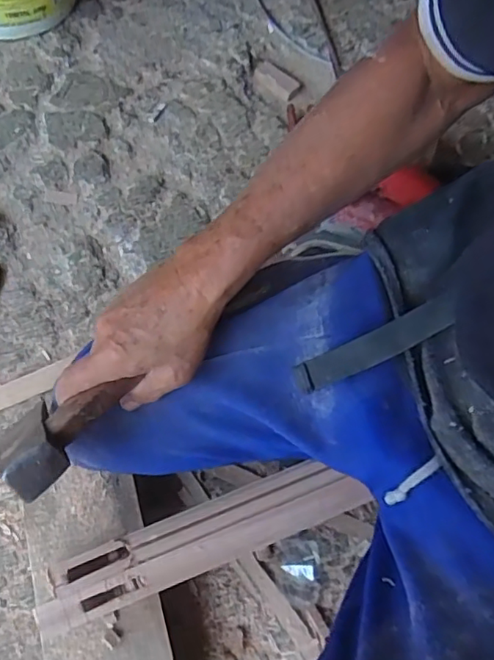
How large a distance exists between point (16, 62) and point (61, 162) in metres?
0.215

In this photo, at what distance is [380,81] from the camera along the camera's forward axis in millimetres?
401

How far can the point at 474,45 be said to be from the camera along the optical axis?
1.184 ft

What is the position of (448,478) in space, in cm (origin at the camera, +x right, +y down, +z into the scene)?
(12.6, 10.2, 41.3)

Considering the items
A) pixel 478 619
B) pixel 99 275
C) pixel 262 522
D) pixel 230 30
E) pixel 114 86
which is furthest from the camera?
pixel 230 30

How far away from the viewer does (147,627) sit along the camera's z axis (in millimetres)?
508

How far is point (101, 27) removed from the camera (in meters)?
0.904

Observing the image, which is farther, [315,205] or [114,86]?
[114,86]

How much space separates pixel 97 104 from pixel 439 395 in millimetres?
662

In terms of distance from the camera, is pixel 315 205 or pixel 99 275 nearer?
pixel 315 205

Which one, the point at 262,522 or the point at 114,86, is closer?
the point at 262,522

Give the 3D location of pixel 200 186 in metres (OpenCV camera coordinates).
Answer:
(-0.077, -0.201, 0.803)

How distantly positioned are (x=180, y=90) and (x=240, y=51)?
129 mm

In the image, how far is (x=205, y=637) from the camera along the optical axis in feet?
1.862

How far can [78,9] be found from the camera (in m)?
0.908

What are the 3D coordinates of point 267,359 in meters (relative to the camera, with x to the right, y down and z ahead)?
(0.009, 0.025, 0.452)

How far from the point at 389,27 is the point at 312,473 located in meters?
0.801

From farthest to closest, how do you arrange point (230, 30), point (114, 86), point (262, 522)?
point (230, 30) > point (114, 86) > point (262, 522)

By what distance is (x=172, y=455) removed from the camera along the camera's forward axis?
0.485 m

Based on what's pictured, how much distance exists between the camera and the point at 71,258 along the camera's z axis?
2.303ft

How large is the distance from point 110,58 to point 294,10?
32.0cm

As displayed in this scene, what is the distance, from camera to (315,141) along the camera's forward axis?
40.9 cm

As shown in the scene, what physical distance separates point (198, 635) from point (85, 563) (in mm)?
184
